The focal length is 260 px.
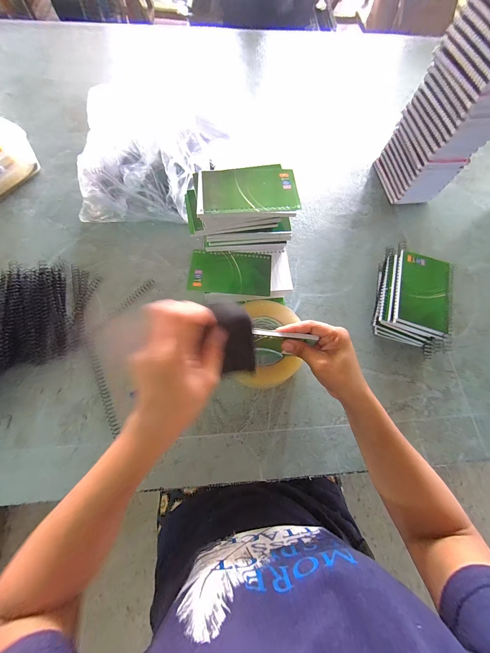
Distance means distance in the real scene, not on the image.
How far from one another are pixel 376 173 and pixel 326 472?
0.631 m

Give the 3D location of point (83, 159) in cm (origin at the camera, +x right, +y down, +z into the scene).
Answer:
(-30.2, -31.3, 48.1)

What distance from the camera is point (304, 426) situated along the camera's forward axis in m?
0.390

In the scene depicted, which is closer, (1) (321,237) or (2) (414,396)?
(2) (414,396)

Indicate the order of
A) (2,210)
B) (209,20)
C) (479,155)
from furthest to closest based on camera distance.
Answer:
1. (209,20)
2. (479,155)
3. (2,210)

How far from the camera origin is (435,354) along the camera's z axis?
43.2cm

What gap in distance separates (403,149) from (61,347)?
2.375 ft

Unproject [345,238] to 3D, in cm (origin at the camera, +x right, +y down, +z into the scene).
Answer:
(20.2, -17.6, 51.6)

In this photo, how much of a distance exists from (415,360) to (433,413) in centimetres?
8.6

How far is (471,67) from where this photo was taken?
1.197ft

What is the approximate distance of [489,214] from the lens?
560 millimetres

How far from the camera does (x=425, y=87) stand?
44.4 cm

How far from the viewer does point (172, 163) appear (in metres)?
0.410

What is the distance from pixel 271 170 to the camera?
1.216 ft

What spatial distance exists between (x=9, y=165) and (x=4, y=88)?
323 millimetres

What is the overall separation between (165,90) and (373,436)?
2.400 feet

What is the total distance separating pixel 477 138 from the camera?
0.434m

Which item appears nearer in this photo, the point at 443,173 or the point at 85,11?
the point at 443,173

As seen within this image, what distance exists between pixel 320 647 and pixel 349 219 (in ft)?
1.978

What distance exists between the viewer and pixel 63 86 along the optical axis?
2.239 feet

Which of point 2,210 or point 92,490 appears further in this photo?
point 2,210

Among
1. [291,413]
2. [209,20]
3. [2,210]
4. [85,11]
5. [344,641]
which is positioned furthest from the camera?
[209,20]

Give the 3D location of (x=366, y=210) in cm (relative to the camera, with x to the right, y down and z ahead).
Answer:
(26.1, -25.0, 55.4)
